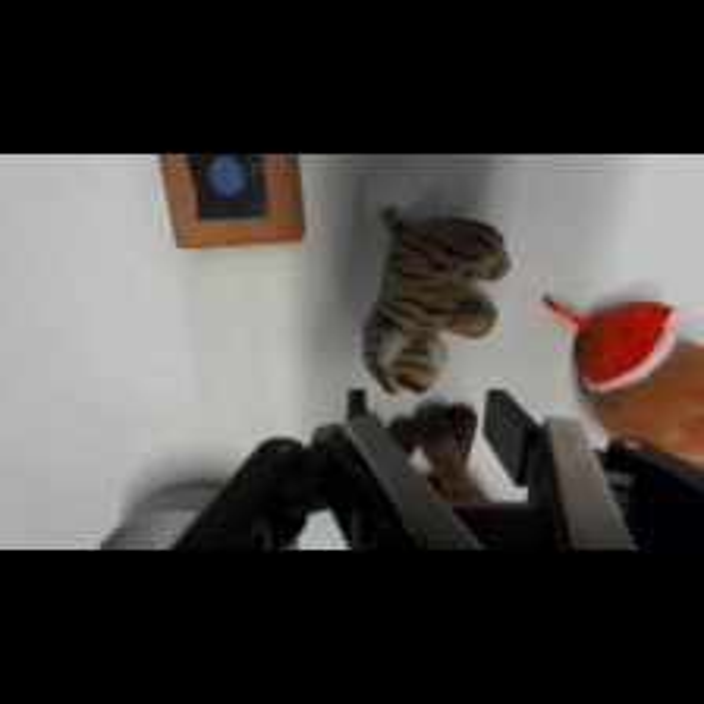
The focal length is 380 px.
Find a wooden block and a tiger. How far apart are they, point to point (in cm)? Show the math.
Wooden block: at (215, 199), depth ≈ 26.3 cm
Tiger: at (425, 293), depth ≈ 26.6 cm
Difference across the image ≈ 16.0 cm
Depth difference = 26.6 - 26.3 = 0.3 cm
Straight-line distance = √(difference across the image² + depth difference²) = √(16.0² + 0.3²) = 16.0 cm
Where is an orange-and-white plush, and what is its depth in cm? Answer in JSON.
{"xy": [645, 381], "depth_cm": 28.0}
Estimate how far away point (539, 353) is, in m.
0.338
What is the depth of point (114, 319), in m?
0.326
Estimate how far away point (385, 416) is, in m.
0.357
